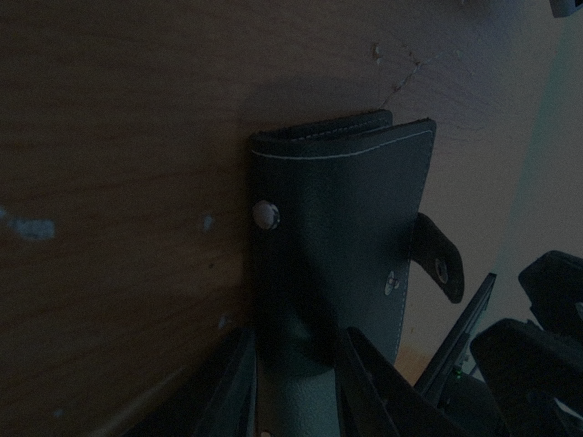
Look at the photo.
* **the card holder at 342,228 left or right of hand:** Right.
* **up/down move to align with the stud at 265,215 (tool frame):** Up by 4 centimeters.
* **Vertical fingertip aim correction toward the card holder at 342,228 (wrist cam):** Up.
